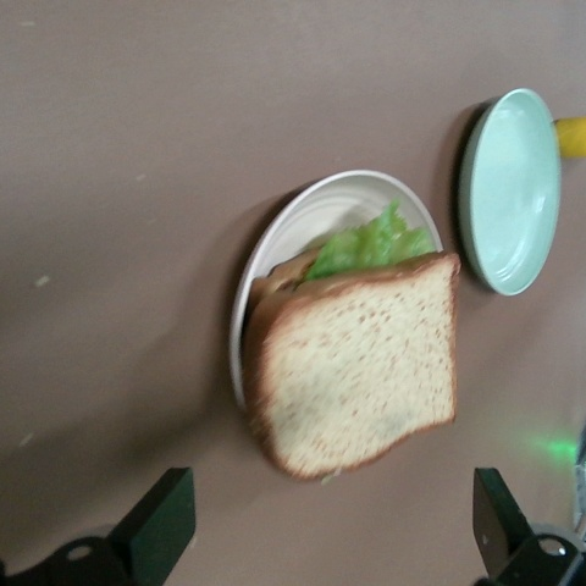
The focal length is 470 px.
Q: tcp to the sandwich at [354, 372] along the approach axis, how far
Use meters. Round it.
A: 0.11 m
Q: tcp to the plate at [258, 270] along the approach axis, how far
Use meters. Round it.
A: 0.11 m
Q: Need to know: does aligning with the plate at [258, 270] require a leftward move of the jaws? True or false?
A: True
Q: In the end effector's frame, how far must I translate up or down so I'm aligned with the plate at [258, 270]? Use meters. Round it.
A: 0.07 m up
